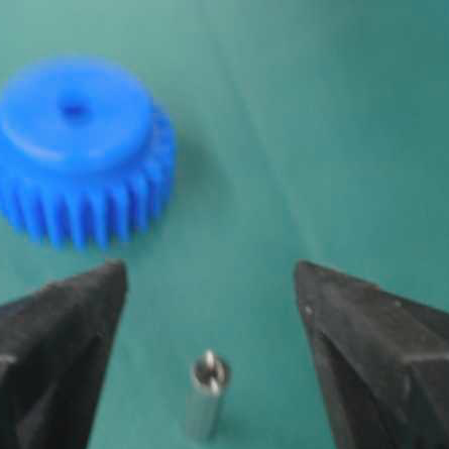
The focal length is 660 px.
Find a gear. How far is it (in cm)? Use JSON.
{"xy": [78, 145], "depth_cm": 24.7}
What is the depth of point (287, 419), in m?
0.238
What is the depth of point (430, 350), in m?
0.091
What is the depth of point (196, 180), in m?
0.302
